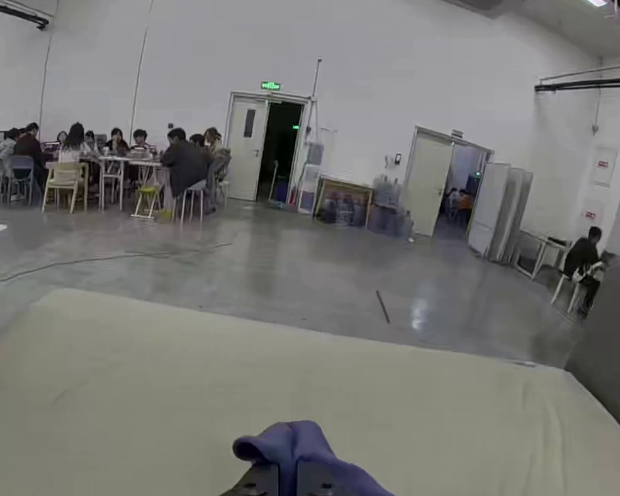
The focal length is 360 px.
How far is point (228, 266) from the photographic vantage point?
3188mm

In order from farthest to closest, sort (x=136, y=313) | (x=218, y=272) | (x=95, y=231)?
(x=95, y=231) > (x=218, y=272) > (x=136, y=313)

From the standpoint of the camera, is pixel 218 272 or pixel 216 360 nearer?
pixel 216 360

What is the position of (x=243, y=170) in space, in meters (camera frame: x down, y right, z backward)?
(-1.555, -1.286, -6.966)

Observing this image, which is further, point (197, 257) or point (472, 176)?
point (472, 176)

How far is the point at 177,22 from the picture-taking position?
607.4cm

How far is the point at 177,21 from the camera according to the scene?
6065 mm

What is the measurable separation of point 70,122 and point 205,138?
3.97 m

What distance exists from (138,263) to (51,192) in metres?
3.26

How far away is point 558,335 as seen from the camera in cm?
324.2

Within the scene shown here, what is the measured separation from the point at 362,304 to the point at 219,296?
1145mm

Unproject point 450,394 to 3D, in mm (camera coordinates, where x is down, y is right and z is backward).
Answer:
(388, 395, -877)

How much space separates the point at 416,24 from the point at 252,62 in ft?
10.78

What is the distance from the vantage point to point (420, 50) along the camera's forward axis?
6330mm

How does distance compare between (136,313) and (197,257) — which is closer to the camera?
(136,313)

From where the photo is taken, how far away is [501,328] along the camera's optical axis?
119.15 inches

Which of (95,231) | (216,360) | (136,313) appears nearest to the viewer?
(216,360)

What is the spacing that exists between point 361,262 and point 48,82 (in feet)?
25.52

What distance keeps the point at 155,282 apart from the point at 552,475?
2584 millimetres

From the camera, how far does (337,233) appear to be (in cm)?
566.4

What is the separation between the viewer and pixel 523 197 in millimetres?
5907

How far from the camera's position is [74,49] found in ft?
19.73

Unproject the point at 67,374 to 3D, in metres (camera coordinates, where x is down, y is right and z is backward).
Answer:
(0.270, -0.559, -0.656)
